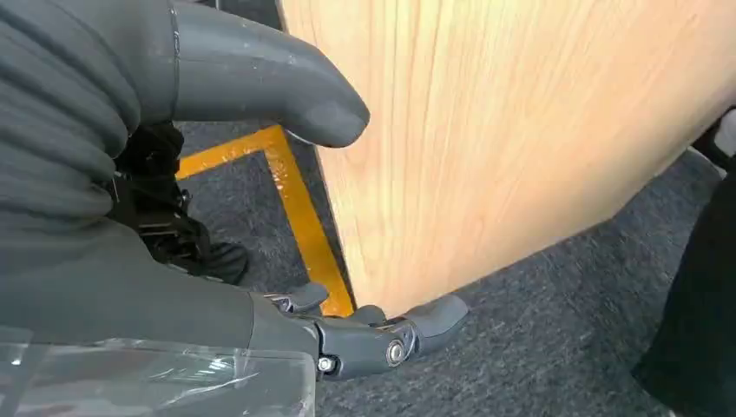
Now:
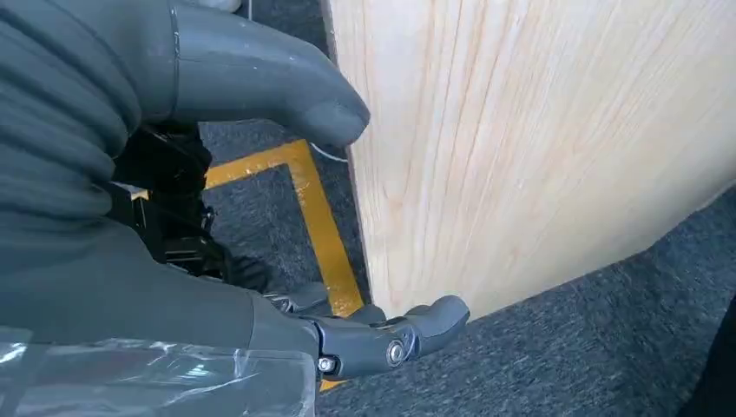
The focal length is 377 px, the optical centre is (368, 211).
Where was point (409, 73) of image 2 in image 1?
[356, 31]
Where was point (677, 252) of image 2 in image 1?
[640, 217]
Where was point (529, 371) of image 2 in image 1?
[505, 336]
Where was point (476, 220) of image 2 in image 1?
[440, 184]
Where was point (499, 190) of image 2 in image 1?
[459, 153]
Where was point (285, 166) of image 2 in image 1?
[262, 152]
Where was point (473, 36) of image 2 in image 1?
out of view
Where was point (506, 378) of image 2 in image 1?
[483, 344]
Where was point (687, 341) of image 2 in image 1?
[650, 300]
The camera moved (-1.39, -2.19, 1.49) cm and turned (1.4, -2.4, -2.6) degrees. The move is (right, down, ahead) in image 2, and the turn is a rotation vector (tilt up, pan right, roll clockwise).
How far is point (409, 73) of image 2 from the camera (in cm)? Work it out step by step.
Match in image 1: (356, 31)
Lens distortion: small
Corrected for the turn = (356, 31) rotated by (-1.4, 2.4, 2.6) degrees = (380, 42)
Shift in y = 42 − 73 = -31 px
Pixels from centre = 42 − 211 = -169 px
Depth = (focal length × move down − pixels from centre × move ahead) ÷ shift = (377 × (-2.19) − (-169) × 1.49) ÷ (-31) = (-825.63 − (-251.81)) ÷ (-31) = -573.82 ÷ (-31) = 18.5 cm
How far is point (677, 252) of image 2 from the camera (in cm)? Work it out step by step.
Match in image 1: (640, 217)
Lens distortion: small
Corrected for the turn = (640, 217) rotated by (-1.4, 2.4, 2.6) degrees = (664, 240)
Shift in x = 664 − 677 = -13 px
Pixels from centre = 664 − 368 = 296 px
Depth = (focal length × move right − pixels from centre × move ahead) ÷ shift = (377 × (-1.39) − 296 × 1.49) ÷ (-13) = (-524.03 − 441.04) ÷ (-13) = -965.07 ÷ (-13) = 74.2 cm
